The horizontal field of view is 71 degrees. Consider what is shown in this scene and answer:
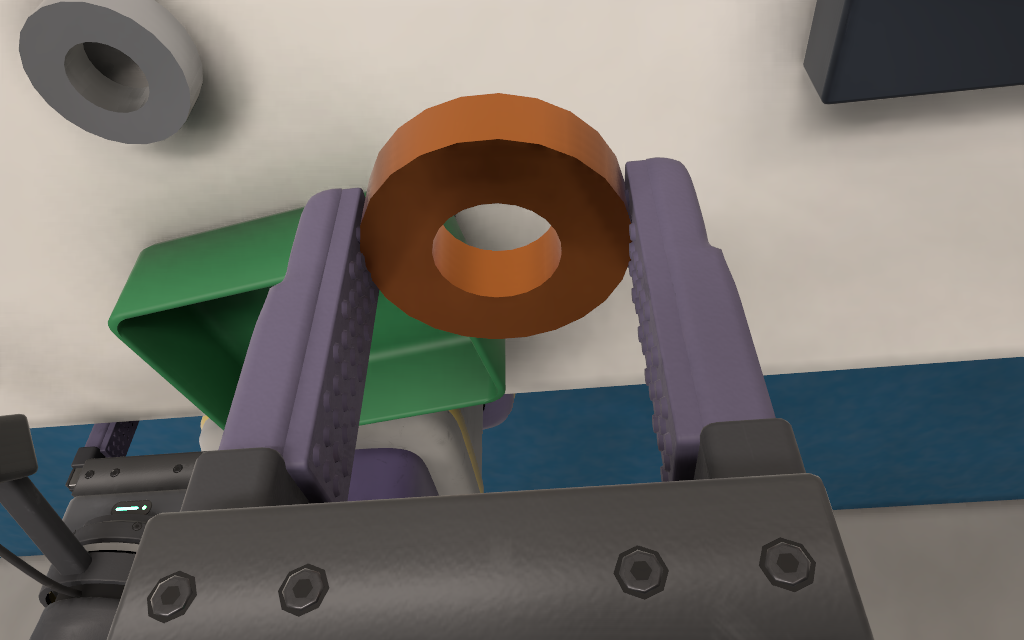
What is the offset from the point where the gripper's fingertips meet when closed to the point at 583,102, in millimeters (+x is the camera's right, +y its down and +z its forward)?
(23, -42, 73)

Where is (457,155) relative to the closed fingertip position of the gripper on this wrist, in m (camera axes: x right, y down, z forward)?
(-0.005, -0.004, -0.024)

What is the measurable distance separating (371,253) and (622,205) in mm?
42

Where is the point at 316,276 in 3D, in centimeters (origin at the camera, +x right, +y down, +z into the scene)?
(-3.0, -0.7, 10.9)

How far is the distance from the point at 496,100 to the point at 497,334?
0.046 m

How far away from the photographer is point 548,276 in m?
0.126

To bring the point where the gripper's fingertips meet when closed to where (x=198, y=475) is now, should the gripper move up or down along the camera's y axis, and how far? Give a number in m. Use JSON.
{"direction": "down", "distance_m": 0.039}

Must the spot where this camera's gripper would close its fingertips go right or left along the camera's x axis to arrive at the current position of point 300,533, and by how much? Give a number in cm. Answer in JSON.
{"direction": "left", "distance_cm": 1.8}

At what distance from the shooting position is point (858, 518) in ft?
6.713

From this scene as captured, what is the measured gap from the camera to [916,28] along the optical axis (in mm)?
165

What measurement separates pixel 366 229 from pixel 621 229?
4.2 cm

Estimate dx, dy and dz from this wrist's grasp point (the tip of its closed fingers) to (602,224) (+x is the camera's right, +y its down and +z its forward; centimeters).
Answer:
(1.7, 0.4, -1.3)

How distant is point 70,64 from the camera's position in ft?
0.597

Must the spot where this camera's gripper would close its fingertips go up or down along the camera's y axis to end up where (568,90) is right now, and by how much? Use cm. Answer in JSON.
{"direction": "up", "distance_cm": 4.4}

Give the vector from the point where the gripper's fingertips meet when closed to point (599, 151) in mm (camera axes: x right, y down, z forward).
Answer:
(16, -7, -16)

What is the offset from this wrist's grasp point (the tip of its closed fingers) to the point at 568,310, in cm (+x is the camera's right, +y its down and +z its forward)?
(1.3, 1.8, 0.3)

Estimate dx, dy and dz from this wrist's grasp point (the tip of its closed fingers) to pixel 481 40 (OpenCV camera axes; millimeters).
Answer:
(-5, -54, 58)

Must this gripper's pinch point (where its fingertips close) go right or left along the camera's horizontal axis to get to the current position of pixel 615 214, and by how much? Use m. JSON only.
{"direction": "right", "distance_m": 0.019}

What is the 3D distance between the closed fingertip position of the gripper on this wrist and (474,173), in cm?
2.1

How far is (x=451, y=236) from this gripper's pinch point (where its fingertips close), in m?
0.011
